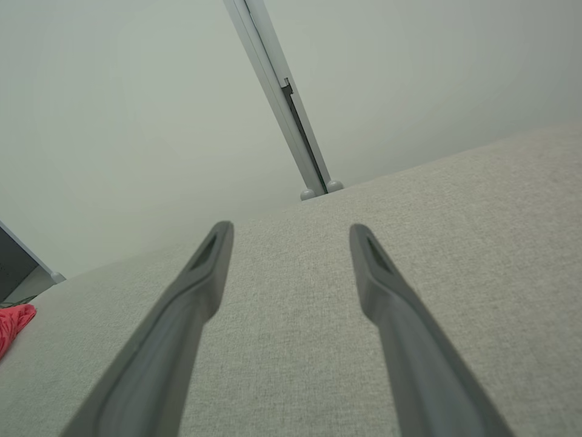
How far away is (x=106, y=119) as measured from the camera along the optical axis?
71.1 cm

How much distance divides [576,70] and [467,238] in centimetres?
55.3

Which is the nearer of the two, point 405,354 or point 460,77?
point 405,354

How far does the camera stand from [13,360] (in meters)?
0.396

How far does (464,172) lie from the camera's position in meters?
0.341

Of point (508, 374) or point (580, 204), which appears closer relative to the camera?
point (508, 374)

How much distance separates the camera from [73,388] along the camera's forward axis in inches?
11.69

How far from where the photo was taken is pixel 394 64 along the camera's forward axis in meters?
0.567

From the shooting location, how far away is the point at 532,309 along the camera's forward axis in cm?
18.4

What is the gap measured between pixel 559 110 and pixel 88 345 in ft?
2.907

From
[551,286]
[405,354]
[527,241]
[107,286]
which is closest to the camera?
[405,354]

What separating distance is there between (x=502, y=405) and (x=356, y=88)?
1.906 ft

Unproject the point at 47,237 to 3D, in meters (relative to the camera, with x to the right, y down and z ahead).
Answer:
(-0.800, 0.061, 0.961)

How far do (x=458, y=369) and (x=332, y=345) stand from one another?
172mm

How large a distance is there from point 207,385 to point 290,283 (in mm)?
112

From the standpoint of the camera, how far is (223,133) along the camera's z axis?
2.273 ft

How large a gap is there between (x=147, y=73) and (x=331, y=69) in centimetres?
39.8

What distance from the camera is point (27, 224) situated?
3.075 ft

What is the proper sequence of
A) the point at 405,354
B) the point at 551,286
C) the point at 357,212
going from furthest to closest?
the point at 357,212 → the point at 551,286 → the point at 405,354

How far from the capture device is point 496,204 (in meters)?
0.272

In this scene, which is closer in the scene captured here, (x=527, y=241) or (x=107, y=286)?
(x=527, y=241)

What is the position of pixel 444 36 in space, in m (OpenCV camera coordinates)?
(0.284, -0.336, 0.528)

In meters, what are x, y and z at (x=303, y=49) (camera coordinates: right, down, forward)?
(0.025, -0.334, 0.576)
